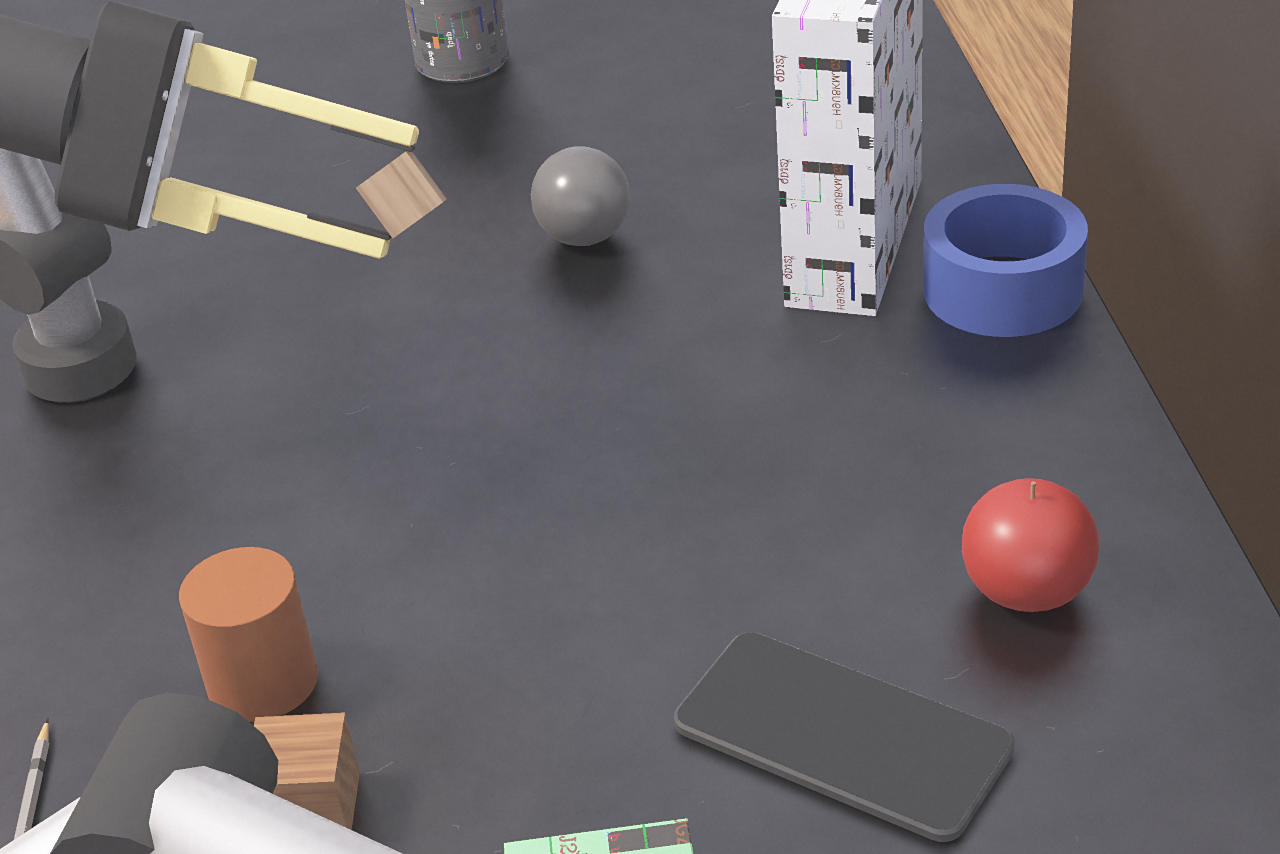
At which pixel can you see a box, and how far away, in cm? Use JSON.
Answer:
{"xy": [846, 145], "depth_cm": 124.3}

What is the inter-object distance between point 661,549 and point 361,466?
0.659 feet

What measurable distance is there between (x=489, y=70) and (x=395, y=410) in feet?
1.353

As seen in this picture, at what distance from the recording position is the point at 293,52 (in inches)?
65.21

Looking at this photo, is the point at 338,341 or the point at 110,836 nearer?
the point at 110,836

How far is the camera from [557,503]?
1.199 metres

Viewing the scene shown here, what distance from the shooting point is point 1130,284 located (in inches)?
77.34

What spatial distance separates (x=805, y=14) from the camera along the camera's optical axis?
3.932ft

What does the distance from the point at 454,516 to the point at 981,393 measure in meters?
0.326

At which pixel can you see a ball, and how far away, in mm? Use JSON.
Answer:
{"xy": [580, 196], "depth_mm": 1360}

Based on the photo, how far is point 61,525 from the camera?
1.219m

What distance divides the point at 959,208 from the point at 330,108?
0.454 metres

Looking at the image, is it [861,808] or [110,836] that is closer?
[110,836]

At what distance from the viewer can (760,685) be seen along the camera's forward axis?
1062 millimetres

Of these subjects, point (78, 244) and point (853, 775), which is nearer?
point (853, 775)

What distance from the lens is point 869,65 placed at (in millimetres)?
1204

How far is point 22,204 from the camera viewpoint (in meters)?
1.241

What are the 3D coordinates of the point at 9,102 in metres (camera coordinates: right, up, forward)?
(-0.312, 0.160, 1.022)

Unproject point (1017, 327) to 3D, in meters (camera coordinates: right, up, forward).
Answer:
(0.235, 0.062, 1.285)
